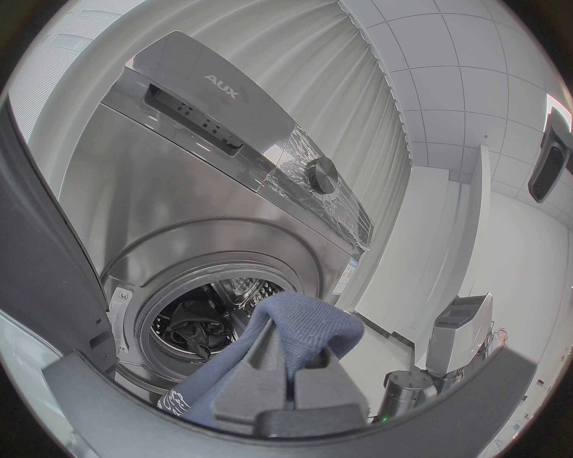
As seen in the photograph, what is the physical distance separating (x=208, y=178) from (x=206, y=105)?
0.077 m

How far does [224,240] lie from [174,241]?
6.1 centimetres

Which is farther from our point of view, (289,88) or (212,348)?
(289,88)

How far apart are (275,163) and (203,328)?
1.536 feet

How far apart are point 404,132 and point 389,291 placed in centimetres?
247.5

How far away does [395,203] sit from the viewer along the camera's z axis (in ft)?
6.793

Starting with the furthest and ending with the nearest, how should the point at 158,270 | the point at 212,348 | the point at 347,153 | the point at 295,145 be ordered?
the point at 347,153 > the point at 212,348 > the point at 295,145 > the point at 158,270

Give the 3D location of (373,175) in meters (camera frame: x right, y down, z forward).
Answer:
(0.888, -0.538, 1.407)

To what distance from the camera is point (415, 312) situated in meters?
1.668

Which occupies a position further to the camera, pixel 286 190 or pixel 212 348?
pixel 212 348

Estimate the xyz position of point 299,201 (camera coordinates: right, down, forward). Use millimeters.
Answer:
(20, -39, 226)

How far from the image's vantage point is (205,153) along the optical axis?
0.464 ft

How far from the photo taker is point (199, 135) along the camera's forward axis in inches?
5.20

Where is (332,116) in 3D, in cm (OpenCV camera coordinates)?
(31.4, -75.8, 88.8)

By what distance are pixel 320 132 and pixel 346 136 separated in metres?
0.299

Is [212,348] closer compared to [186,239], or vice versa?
[186,239]

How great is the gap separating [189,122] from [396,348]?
8.713 ft

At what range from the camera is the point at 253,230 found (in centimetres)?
20.8

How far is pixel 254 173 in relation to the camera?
0.177 m

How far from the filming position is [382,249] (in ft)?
7.264

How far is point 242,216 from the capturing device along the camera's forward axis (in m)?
0.190

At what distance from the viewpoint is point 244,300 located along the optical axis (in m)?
0.604

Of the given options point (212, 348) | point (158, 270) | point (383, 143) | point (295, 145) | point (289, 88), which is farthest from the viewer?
point (383, 143)
